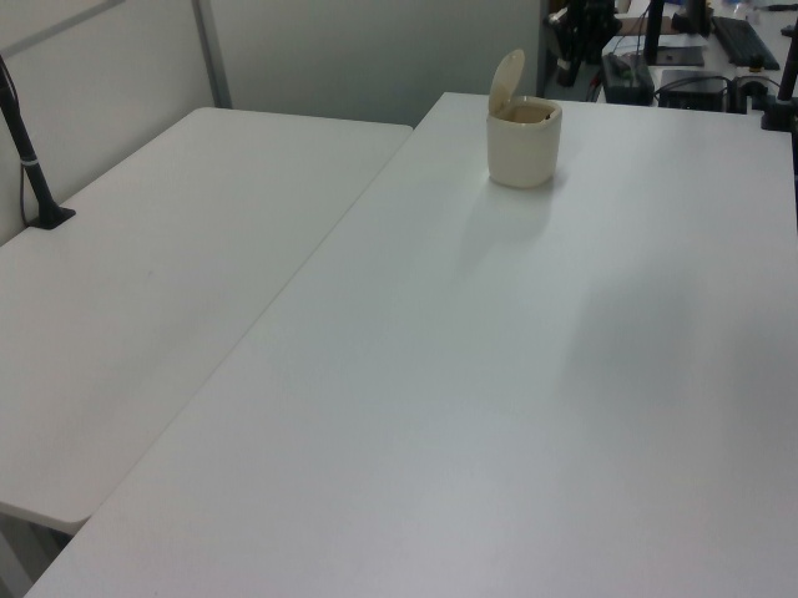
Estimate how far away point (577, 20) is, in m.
1.009
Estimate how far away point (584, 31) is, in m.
1.020
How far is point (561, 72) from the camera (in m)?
1.061
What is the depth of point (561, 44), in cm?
101.9
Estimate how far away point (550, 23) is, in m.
0.999
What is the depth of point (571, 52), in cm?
103.9
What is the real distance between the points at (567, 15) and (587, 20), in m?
0.029
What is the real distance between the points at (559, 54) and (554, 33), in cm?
3.7
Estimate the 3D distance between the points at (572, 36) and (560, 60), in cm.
3.5
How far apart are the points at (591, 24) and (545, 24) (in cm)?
6.9
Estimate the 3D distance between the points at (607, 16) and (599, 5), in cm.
2.8
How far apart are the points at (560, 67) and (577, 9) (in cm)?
8.6
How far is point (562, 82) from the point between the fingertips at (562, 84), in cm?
1.3
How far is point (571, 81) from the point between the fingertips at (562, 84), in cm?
1.4
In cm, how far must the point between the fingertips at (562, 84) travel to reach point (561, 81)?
1.6
